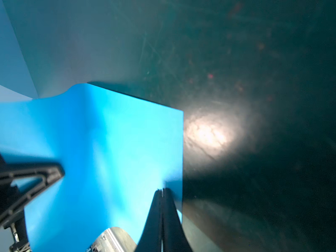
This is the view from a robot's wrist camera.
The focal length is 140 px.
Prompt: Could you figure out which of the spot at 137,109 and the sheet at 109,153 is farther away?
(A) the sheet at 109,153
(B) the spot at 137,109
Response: A

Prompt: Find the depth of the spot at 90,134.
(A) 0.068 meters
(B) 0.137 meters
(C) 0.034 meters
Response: B

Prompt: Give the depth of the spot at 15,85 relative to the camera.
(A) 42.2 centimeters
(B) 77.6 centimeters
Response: A

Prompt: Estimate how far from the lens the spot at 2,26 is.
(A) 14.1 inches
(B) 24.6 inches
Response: A

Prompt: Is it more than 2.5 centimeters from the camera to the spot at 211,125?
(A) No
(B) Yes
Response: B

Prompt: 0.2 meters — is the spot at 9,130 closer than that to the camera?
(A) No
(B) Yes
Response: B

